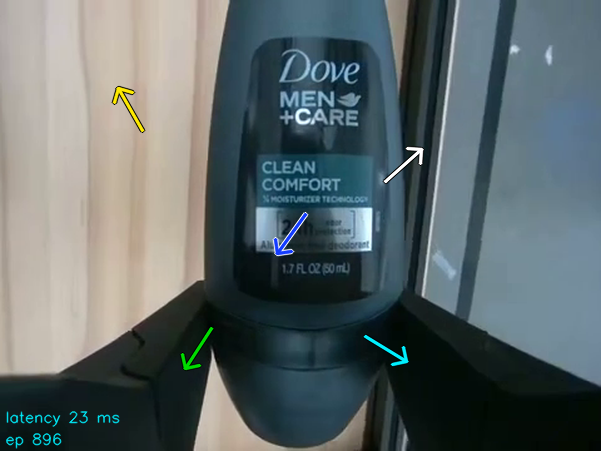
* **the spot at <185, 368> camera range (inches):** 2.9
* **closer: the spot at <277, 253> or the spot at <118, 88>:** spot at <277, 253>
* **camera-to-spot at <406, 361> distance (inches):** 3.4
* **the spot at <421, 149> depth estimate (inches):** 10.2
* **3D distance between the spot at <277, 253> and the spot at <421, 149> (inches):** 7.8
